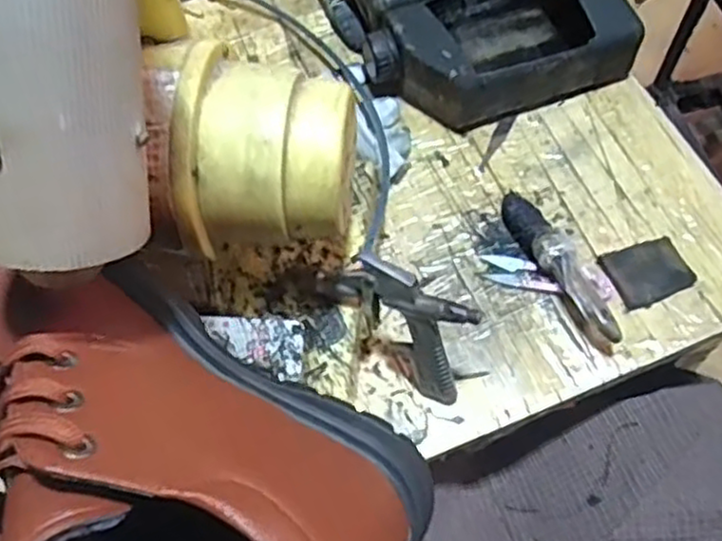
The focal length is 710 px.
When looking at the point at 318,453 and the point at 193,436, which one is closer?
the point at 193,436

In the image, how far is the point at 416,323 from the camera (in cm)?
45.8

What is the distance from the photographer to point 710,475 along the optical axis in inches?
19.06

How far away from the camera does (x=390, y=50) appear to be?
59.7 cm

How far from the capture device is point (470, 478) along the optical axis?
58.6cm

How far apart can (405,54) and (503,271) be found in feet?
0.659

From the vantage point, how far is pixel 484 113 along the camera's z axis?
23.81 inches

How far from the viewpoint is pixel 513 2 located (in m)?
0.677

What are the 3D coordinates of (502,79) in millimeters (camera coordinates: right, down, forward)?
(117, -158, 579)

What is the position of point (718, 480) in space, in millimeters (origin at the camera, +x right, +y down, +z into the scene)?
(250, 147, 480)

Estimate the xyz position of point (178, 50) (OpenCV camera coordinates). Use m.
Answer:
(-0.095, -0.115, 0.376)

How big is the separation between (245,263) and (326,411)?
0.188 meters

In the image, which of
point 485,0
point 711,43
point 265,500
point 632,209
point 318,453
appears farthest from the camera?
point 711,43

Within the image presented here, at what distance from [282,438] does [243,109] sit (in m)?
0.168

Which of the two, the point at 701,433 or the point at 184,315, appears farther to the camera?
the point at 701,433

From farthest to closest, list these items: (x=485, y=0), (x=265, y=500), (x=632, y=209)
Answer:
(x=485, y=0), (x=632, y=209), (x=265, y=500)

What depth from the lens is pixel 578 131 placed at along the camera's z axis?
0.612m

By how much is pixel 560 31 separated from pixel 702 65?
2.635 feet

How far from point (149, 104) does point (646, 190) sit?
1.338ft

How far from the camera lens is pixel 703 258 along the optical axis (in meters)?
0.544

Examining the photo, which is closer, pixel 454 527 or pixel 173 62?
pixel 173 62

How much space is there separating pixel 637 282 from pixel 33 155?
1.432 feet

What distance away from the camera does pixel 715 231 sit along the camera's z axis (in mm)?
556
